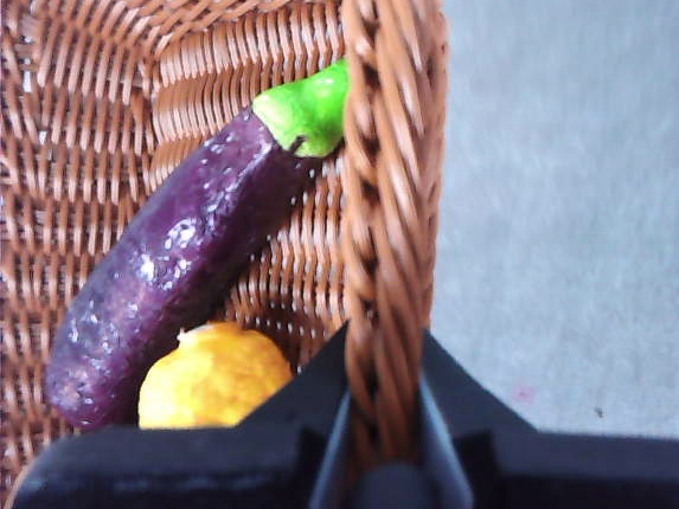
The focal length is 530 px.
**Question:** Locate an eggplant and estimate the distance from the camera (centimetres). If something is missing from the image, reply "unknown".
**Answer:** (190,262), 17.8 cm

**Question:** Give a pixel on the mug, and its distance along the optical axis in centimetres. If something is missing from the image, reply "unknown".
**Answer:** unknown

